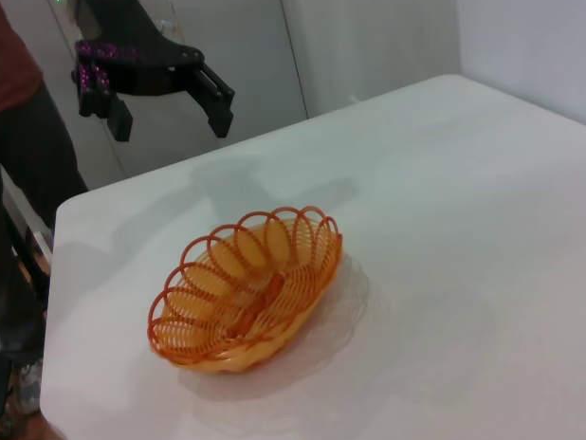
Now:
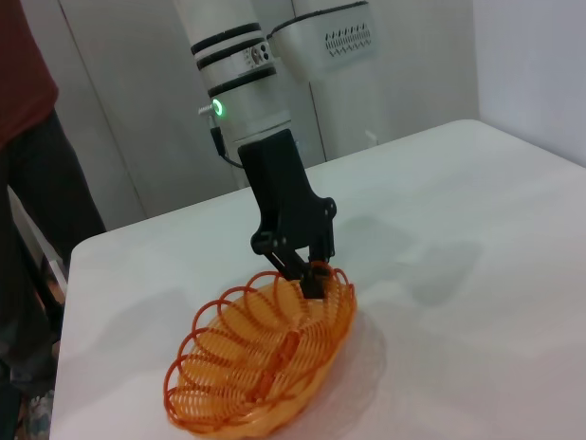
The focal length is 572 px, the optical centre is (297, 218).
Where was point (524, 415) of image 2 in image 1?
[501, 347]
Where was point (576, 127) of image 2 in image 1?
[555, 77]
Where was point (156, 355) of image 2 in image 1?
[144, 306]
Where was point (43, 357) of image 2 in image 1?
[32, 327]
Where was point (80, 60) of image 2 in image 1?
[56, 25]
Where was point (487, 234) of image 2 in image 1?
[467, 183]
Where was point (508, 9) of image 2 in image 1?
out of view
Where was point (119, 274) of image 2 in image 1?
[103, 232]
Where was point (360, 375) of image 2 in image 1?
[343, 317]
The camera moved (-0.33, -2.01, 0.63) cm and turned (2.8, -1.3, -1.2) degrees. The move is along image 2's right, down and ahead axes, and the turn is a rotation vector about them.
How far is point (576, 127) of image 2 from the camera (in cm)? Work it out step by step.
Match in image 1: (555, 77)
Lens distortion: small
Corrected for the turn = (555, 77) rotated by (-2.8, 1.3, 1.2) degrees = (571, 111)
Shift in y = 111 − 127 = -16 px
Pixels from centre = 111 − 218 = -107 px
Depth = (focal length × move down − pixels from centre × move ahead) / shift = (572 × (-2.01) − (-107) × 0.63) / (-16) = (-1149.72 − (-67.41)) / (-16) = -1082.31 / (-16) = 67.6 cm
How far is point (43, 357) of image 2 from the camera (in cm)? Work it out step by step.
Match in image 1: (32, 327)
Lens distortion: small
Corrected for the turn = (32, 327) rotated by (-2.8, 1.3, 1.2) degrees = (42, 350)
Shift in y = 350 − 357 = -7 px, too small to triangulate
Depth by eye ≈ 153.7 cm
